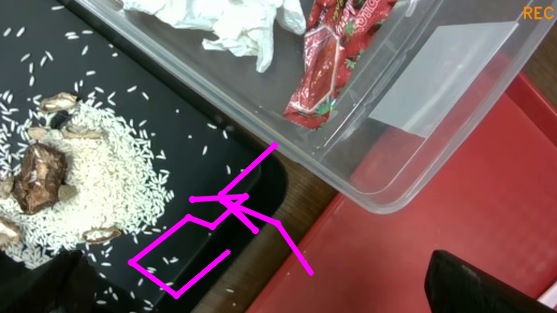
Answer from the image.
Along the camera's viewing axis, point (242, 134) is 26.1 centimetres out.
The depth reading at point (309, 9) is 24.3 centimetres.
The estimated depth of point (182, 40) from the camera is 23.3 centimetres.
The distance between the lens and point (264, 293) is 30.0 centimetres.
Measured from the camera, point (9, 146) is 22.4 centimetres away.
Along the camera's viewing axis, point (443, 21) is 25.6 centimetres out.
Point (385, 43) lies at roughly 27.1 centimetres from the camera.
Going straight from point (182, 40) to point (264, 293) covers 21.4 centimetres.
